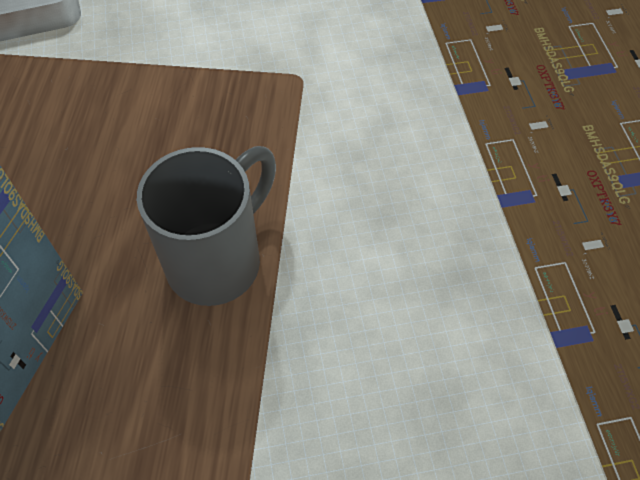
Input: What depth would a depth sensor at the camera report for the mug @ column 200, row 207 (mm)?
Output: Maybe 490 mm.
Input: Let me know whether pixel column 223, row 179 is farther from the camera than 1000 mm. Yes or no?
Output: no
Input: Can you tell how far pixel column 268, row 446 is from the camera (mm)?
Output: 431 mm or so.
